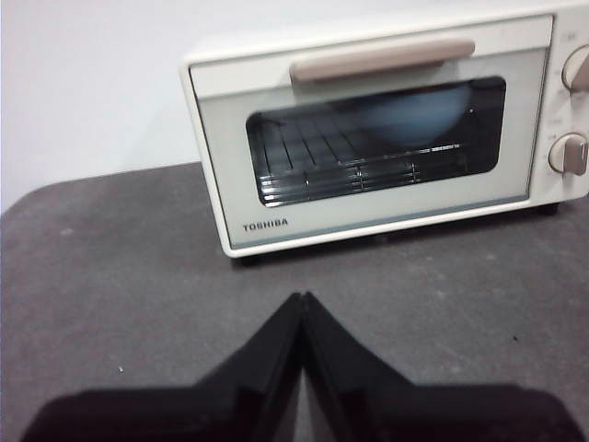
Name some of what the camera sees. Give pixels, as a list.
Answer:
- blue bowl (414, 114)
- oven (386, 129)

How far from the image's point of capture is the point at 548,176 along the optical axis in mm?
397

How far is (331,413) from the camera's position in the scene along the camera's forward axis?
80 millimetres

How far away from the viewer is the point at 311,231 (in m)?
0.40

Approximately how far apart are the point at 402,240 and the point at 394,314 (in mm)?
114

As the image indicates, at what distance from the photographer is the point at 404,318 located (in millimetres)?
331

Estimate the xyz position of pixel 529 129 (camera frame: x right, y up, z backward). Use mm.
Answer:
(204, 83, -375)

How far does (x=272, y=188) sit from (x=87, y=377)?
0.21m

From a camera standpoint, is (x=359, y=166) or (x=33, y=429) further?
(x=359, y=166)

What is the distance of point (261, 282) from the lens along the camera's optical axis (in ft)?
1.30

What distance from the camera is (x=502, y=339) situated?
0.30 meters

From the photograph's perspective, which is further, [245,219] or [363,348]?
[245,219]

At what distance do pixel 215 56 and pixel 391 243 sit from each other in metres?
0.24

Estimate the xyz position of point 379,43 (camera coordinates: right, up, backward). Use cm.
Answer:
(5.9, 13.5, -31.8)

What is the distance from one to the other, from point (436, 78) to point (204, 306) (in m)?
0.28

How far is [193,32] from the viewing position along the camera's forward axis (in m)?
0.64

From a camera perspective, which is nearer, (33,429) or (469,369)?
(33,429)

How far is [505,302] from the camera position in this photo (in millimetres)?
333
